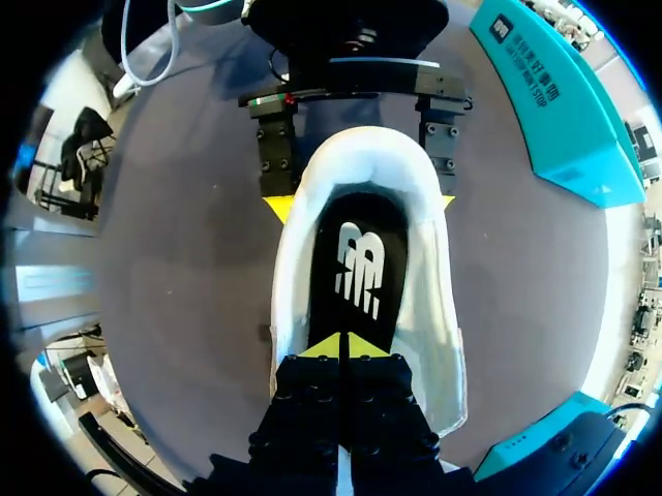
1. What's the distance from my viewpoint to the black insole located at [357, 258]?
5.3 in
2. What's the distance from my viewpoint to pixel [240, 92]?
7.0 in
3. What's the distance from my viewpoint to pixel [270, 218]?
6.9 in
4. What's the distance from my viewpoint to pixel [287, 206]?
5.0 in
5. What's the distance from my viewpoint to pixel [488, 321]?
7.1 in
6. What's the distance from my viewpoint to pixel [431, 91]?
3.3 in
